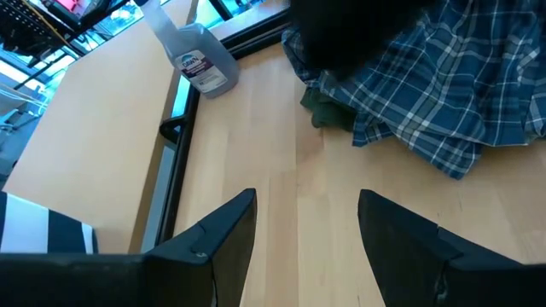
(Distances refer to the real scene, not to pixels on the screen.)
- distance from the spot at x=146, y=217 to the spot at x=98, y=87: 24 inches
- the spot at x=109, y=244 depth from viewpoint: 20 inches
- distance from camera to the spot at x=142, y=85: 29 inches
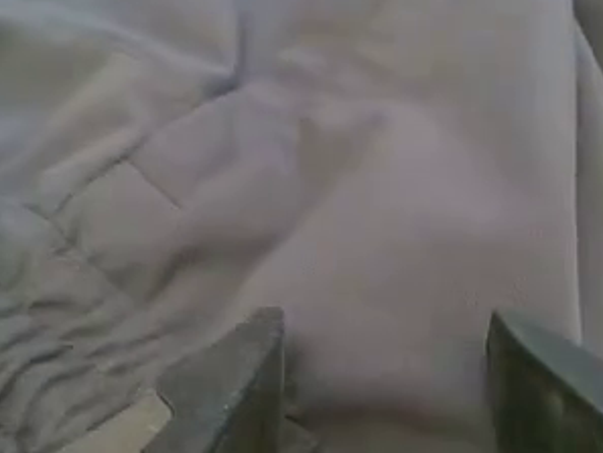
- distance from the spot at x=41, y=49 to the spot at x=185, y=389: 5 inches
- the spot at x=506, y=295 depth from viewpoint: 5 inches
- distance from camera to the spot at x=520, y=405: 3 inches
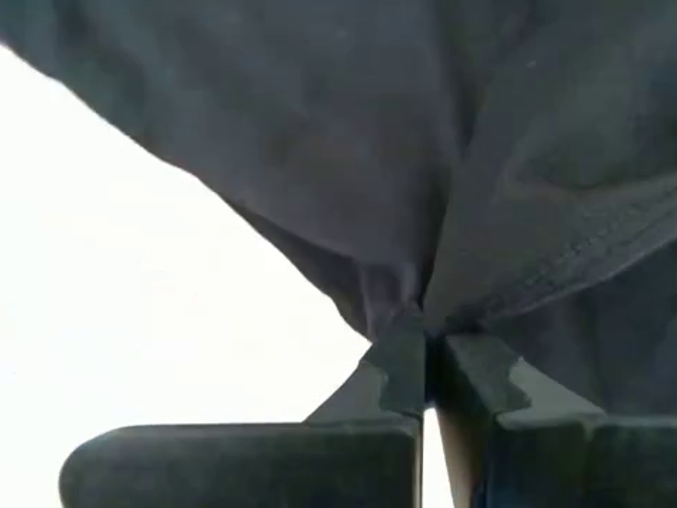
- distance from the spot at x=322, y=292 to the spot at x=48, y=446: 5 inches
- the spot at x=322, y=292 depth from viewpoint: 6 inches
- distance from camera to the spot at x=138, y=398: 7 inches
